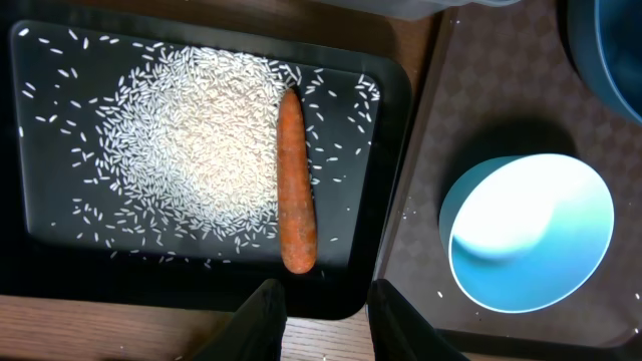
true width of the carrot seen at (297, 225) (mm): 22
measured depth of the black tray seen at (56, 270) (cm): 24.5
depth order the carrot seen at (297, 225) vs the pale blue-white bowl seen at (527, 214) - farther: pale blue-white bowl
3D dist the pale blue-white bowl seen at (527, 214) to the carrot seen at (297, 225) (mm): 189
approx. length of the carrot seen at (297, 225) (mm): 130
